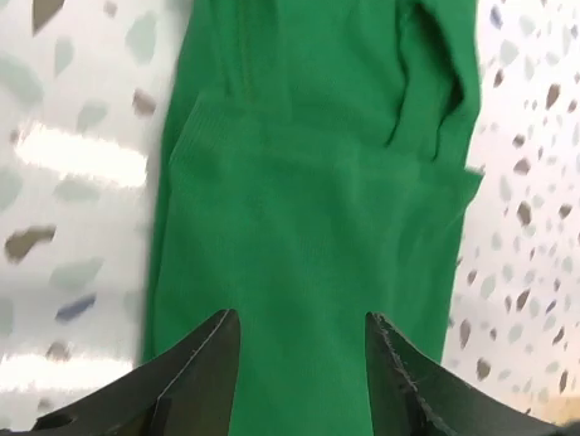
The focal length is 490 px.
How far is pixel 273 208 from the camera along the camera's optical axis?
0.823 ft

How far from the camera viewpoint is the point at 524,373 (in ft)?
1.299

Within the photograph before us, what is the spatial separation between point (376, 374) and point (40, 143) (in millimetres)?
167

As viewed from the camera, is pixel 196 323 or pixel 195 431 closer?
pixel 195 431

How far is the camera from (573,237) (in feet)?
1.389

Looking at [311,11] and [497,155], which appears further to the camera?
[497,155]

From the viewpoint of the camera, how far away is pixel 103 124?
0.712ft

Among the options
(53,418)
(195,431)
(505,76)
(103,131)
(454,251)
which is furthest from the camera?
(505,76)

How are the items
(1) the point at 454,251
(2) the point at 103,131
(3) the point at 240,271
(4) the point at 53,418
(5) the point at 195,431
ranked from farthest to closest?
(1) the point at 454,251, (3) the point at 240,271, (2) the point at 103,131, (5) the point at 195,431, (4) the point at 53,418

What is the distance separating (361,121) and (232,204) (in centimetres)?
9.1

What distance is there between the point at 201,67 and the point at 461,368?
275 millimetres

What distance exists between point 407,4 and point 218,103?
5.40 inches

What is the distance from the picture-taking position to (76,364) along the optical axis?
21.5 centimetres

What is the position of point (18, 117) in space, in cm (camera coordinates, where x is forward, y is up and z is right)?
(20.1, 3.9, -10.6)

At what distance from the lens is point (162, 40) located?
0.749ft

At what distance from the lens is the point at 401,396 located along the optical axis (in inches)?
3.21

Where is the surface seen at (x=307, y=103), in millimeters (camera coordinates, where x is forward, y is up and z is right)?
(259, 59, 10)

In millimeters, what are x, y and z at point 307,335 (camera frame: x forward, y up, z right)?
(256, -62, 9)

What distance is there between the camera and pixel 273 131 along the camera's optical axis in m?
0.247

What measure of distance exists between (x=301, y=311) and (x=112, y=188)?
4.31 inches

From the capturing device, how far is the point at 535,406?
16.09 inches

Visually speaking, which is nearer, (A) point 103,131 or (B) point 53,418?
(B) point 53,418

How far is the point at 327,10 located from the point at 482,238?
19.8cm
